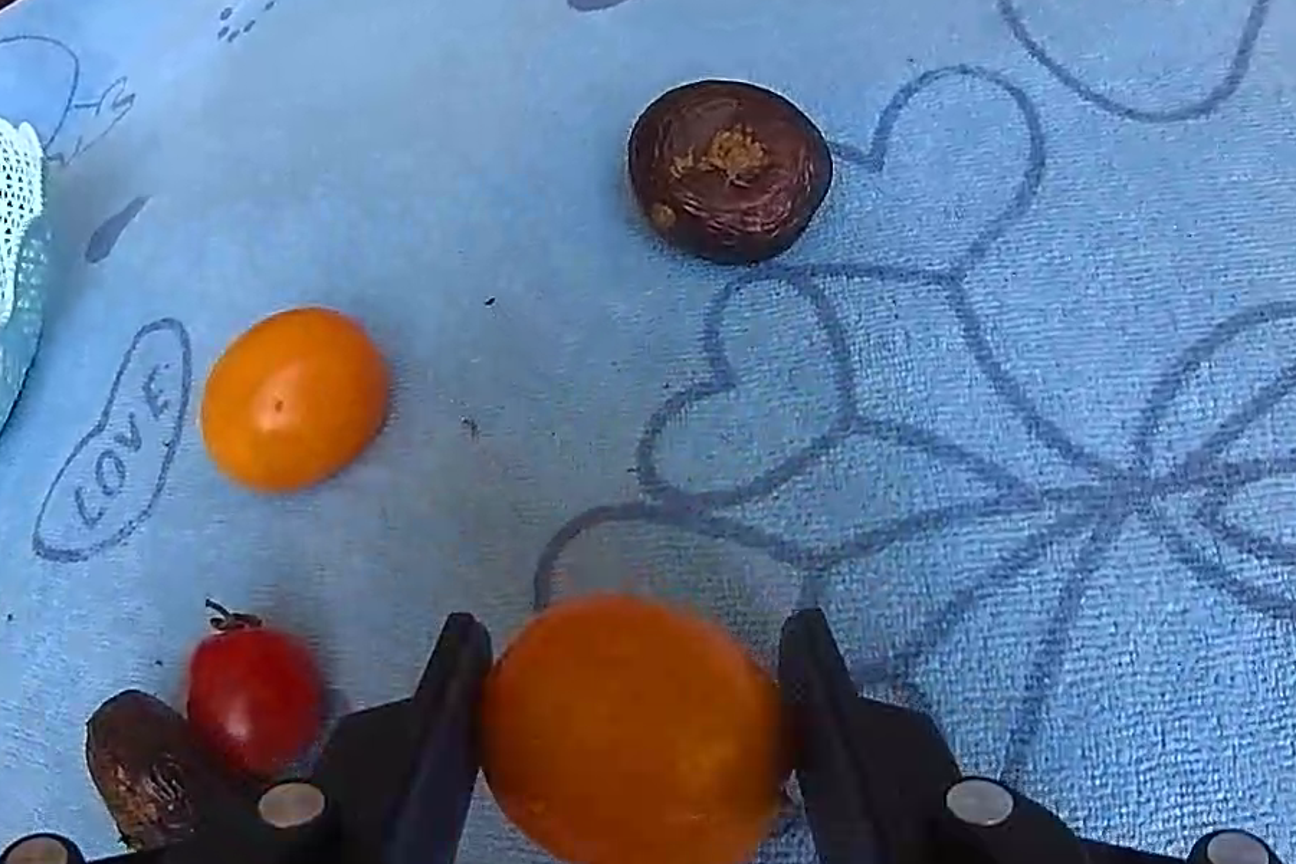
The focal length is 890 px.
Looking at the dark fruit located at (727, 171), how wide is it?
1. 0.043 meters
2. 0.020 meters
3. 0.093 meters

1

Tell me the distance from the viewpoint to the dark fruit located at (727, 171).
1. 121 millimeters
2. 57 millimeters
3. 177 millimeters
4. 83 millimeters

3

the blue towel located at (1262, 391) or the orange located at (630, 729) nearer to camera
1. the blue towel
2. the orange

2

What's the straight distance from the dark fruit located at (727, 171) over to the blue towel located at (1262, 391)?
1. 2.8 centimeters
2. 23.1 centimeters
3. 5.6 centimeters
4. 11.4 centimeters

4

